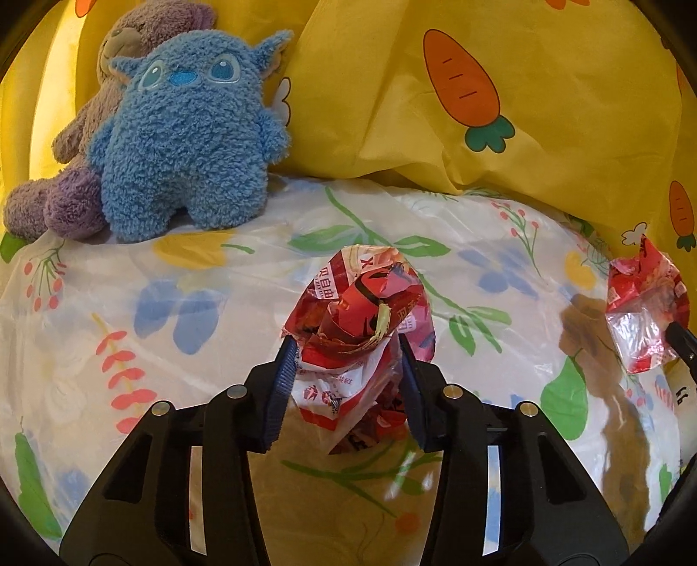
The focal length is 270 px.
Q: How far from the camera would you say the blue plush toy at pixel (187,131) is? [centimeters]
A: 15.3 cm.
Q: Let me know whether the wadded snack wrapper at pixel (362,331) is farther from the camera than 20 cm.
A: Nope.
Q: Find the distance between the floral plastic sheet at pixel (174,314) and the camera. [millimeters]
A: 148 mm.
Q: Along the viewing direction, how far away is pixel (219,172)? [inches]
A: 7.2 in.
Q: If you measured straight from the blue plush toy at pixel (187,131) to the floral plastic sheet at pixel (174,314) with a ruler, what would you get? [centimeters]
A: 13.6 cm.
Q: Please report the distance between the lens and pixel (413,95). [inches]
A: 8.5 in.
